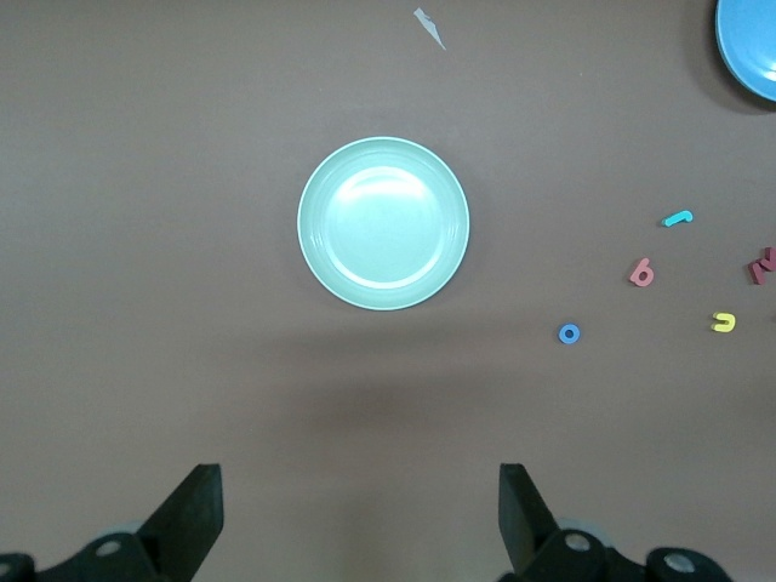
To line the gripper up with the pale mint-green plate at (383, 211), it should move 0 inches to the right and 5 inches up.
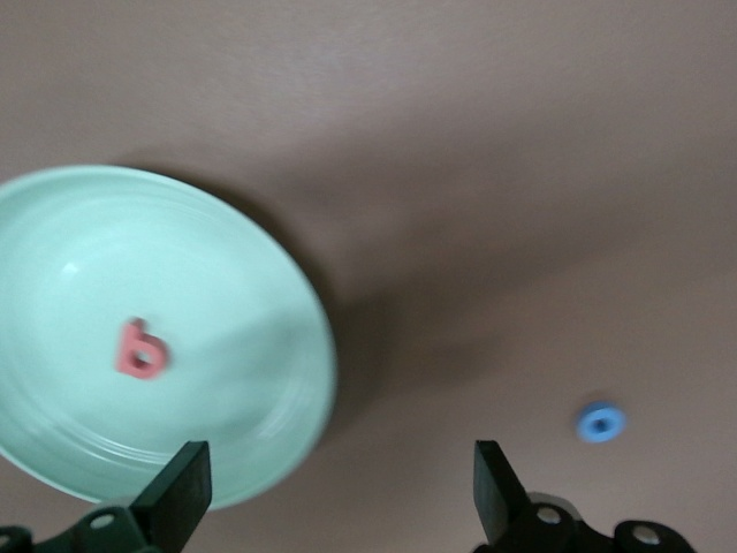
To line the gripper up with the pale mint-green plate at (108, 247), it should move 5 inches to the left and 3 inches up.
